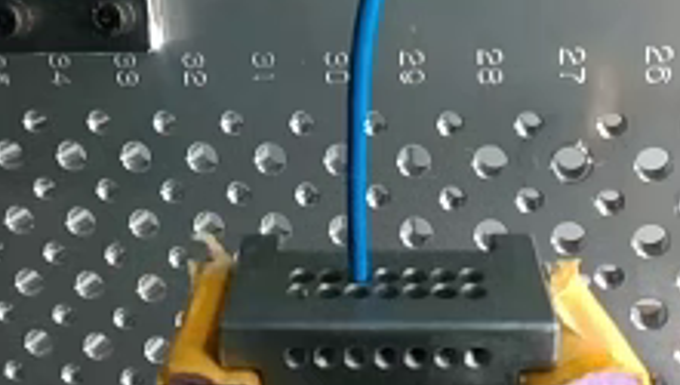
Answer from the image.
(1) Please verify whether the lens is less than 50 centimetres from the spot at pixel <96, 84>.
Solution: Yes.
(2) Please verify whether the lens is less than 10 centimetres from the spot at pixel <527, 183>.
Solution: No.
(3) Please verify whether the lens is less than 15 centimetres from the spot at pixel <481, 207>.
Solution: No.
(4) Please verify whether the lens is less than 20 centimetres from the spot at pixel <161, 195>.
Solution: No.
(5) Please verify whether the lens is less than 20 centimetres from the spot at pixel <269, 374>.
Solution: Yes.
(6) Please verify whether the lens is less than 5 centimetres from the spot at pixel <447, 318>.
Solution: No.
